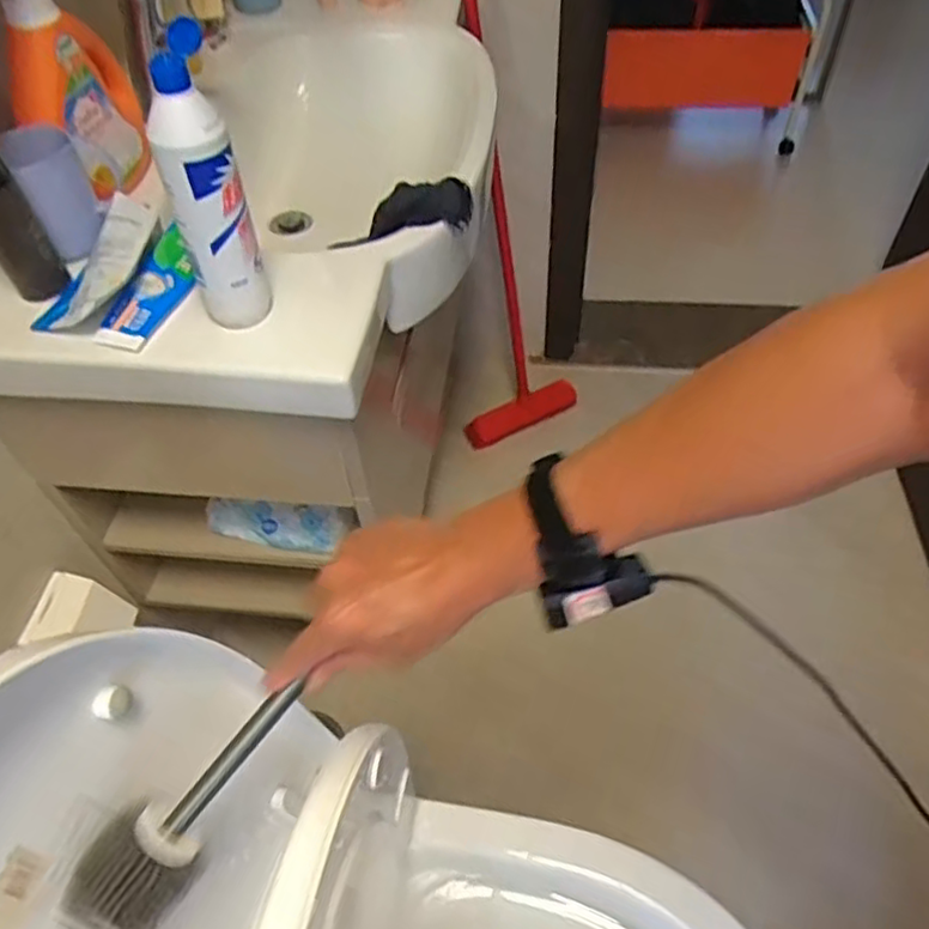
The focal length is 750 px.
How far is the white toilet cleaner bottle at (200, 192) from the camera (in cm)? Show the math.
Endpoints: (171, 20), (252, 326)
True span ≈ 26.1 cm
Span in the image = sqrt((252 - 171)^2 + (326 - 20)^2) = 317 px
Depth = focal length * true span / span in the image = 750 * 26.1 / 317 = 61.8 cm
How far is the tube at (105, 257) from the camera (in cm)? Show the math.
Endpoints: (144, 204), (62, 331)
True span ≈ 14.3 cm
Span in the image = sqrt((144 - 62)^2 + (331 - 204)^2) = 151 px
Depth = focal length * true span / span in the image = 750 * 14.3 / 151 = 71.0 cm
